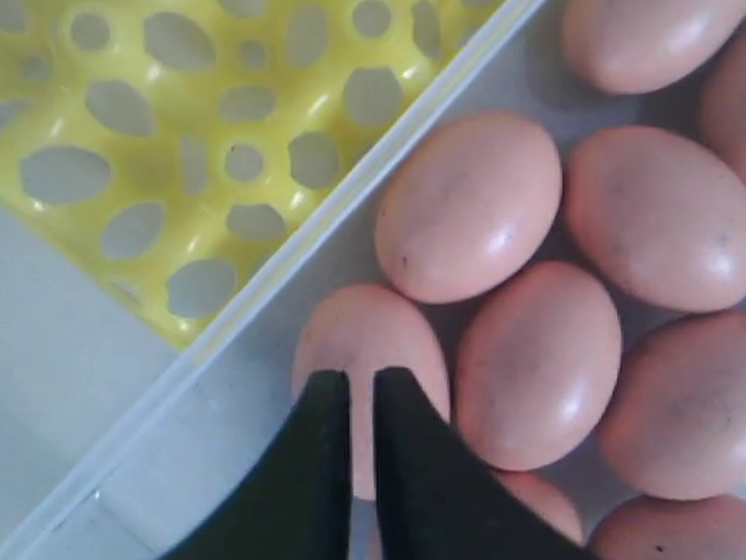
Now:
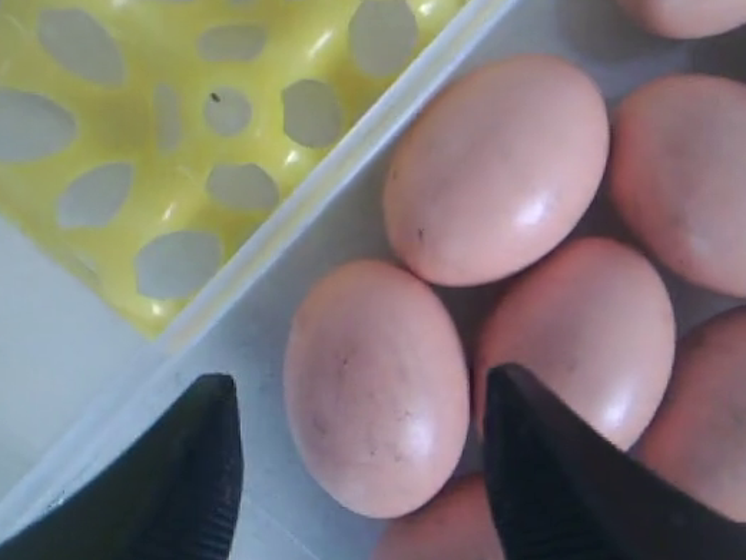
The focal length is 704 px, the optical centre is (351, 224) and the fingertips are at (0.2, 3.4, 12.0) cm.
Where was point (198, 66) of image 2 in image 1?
[218, 123]
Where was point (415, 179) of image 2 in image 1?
[400, 216]
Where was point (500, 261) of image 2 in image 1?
[472, 282]
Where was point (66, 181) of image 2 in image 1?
[106, 218]
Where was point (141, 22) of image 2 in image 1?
[170, 88]
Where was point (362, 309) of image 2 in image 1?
[358, 324]
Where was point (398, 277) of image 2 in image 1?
[387, 297]
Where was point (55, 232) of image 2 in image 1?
[98, 262]
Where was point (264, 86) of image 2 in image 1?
[273, 140]
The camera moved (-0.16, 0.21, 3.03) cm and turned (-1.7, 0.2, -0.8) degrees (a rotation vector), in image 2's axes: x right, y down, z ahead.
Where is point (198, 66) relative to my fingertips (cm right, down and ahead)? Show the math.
Same point in image 1: (218, 123)
Lens distortion: small
Without the rotation = (218, 123) rotated by (1.7, -0.2, 0.8) degrees = (216, 100)
Disparity in y = 100 − 66 = 34 px
Pixels from centre = 100 − 224 = -124 px
Depth = (focal length × move down − pixels from centre × move ahead) ÷ disparity = (704 × 0.21 − (-124) × 3.03) ÷ 34 = (147.84 − (-375.72)) ÷ 34 = 523.56 ÷ 34 = 15.4 cm
Right of the camera = (x − centre x) × depth ÷ focal length = (198 − 351) × 15.4 ÷ 704 = -3.3 cm
Down from the camera = (y − centre y) × depth ÷ focal length = (66 − 224) × 15.4 ÷ 704 = -3.5 cm
Offset = (right, down, depth) − fingertips = (-3.3, -3.5, 15.4) − (0.2, 3.4, 12.0) = (-3.5, -6.9, 3.4) cm
Would closing now pinch that exact spot? no
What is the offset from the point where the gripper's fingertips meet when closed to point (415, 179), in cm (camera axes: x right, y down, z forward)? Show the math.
Same point in image 1: (400, 216)
Lens distortion: small
Without the rotation = (400, 216) rotated by (1.7, -0.2, 0.8) degrees = (398, 196)
Disparity in x = 398 − 415 = -17 px
Pixels from centre = 398 − 351 = 47 px
Depth = (focal length × move right − pixels from centre × move ahead) ÷ disparity = (704 × (-0.16) − 47 × 3.03) ÷ (-17) = (-112.64 − 142.41) ÷ (-17) = -255.05 ÷ (-17) = 15.0 cm
Right of the camera = (x − centre x) × depth ÷ focal length = (415 − 351) × 15.0 ÷ 704 = 1.4 cm
Down from the camera = (y − centre y) × depth ÷ focal length = (179 − 224) × 15.0 ÷ 704 = -1.0 cm
Offset = (right, down, depth) − fingertips = (1.4, -1.0, 15.0) − (0.2, 3.4, 12.0) = (1.2, -4.4, 3.0) cm
Would closing now pinch that exact spot? no
